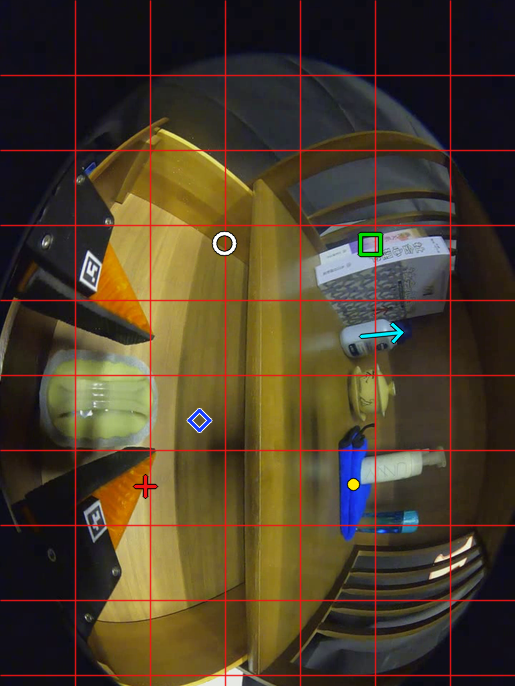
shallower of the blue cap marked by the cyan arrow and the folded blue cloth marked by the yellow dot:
folded blue cloth
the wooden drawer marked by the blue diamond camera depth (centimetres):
22.2
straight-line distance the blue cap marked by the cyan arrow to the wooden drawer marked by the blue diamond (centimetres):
33.0
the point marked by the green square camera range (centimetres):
30.6
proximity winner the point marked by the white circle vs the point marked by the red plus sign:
point marked by the red plus sign
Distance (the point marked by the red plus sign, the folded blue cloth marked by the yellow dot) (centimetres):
27.0
